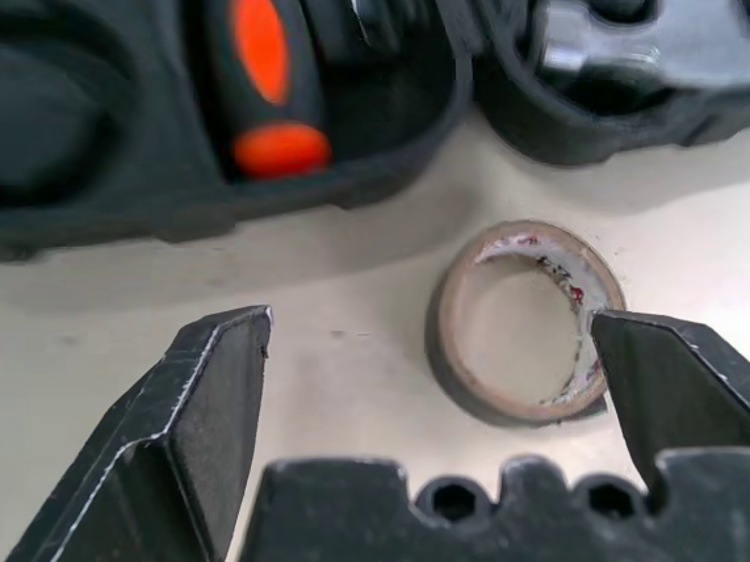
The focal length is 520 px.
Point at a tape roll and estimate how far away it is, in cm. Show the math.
Pixel: (544, 246)
Opposite edges: (500, 424), (546, 223)
Apparent span = √((546 − 500)² + (424 − 223)²) = 206 px
Physical span ≈ 5.6 cm
Distance from the camera = focal length × physical span / apparent span = 520 × 5.6 / 206 = 14.1 cm
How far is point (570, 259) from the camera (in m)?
0.142
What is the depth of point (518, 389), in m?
0.133
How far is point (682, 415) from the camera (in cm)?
7.6
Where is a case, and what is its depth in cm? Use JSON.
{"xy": [101, 80], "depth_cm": 12.1}
